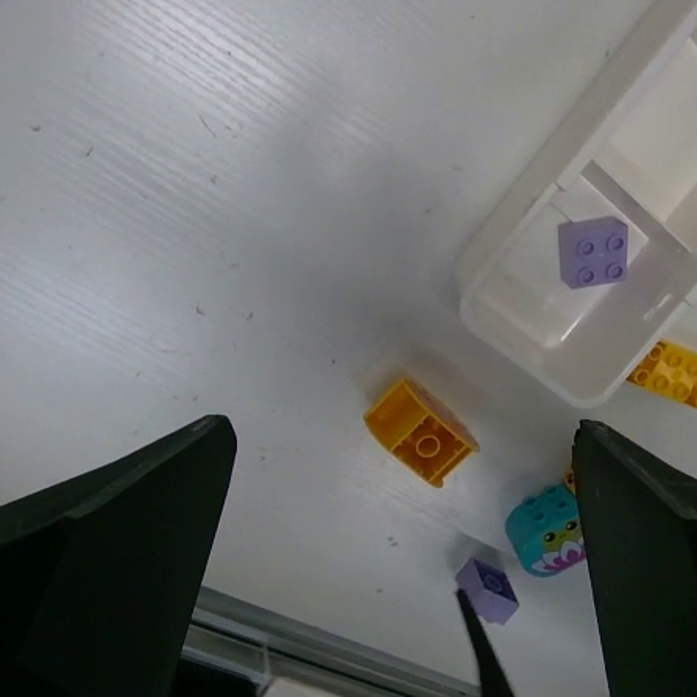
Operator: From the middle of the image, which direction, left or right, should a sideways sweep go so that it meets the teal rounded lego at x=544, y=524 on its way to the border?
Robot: Right.
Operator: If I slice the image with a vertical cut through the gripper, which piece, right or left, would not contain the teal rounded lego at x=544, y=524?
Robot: Left.
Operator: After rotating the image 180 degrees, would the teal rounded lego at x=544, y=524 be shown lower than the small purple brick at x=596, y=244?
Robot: No.
